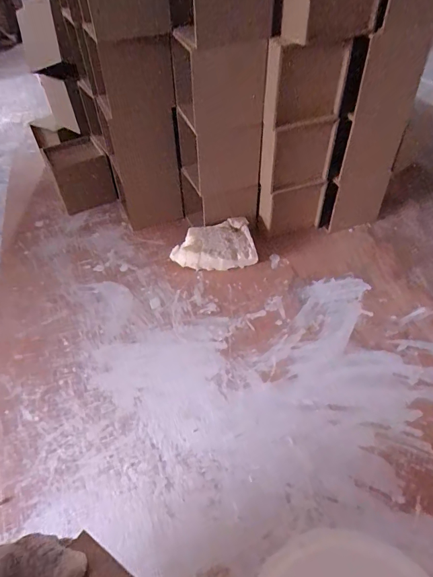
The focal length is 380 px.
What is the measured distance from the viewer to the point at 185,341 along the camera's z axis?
56.5cm

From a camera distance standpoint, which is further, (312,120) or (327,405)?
(312,120)

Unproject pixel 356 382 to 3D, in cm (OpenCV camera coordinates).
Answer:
(18.7, 12.6, 50.2)

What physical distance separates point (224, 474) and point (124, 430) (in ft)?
0.449

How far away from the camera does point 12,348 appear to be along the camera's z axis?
572 millimetres

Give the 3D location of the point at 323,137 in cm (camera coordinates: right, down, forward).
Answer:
(17.0, -23.9, 59.5)

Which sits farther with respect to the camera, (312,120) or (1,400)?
(312,120)

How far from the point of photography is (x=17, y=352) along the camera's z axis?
0.567m

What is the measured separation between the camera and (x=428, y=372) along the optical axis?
20.15 inches

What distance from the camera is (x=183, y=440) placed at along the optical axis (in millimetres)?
460

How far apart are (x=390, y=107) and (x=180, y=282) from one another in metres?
0.434

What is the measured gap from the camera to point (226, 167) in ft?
2.448

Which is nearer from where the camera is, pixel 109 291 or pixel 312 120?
pixel 312 120

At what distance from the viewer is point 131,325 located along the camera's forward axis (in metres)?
0.588

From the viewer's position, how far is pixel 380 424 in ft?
1.527

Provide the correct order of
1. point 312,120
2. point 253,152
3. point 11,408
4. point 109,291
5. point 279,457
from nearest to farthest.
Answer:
point 279,457
point 11,408
point 312,120
point 109,291
point 253,152

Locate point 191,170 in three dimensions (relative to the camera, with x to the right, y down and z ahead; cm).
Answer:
(-4.9, -22.9, 73.1)

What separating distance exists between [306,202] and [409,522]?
0.486 m

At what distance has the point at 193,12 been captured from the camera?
44.3 centimetres

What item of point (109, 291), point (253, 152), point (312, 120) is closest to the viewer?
point (312, 120)

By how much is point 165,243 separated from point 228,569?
0.528 meters

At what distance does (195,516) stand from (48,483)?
175mm

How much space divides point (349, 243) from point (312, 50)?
0.333 m
